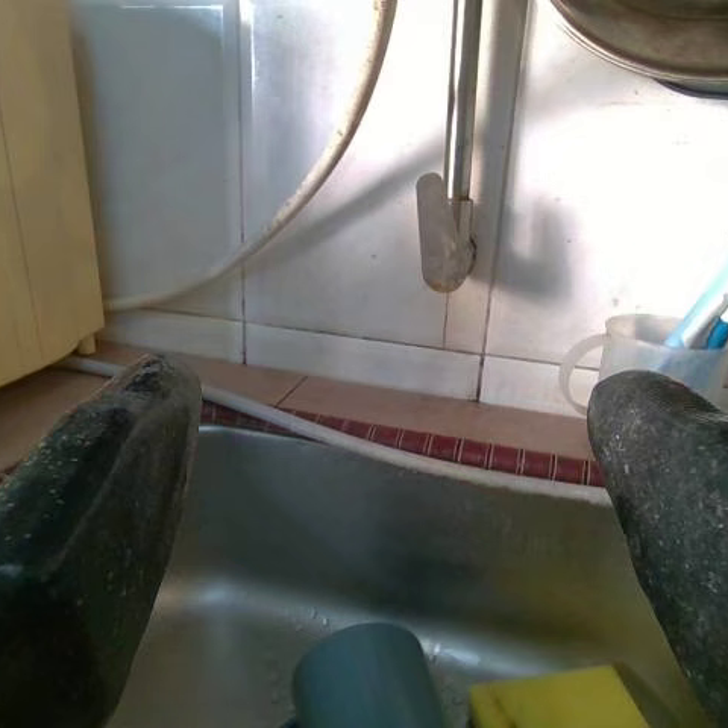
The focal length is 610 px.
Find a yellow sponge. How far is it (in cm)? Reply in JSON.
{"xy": [558, 698], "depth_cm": 35.9}
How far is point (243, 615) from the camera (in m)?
0.431
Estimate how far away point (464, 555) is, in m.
0.389
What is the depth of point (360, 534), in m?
0.407
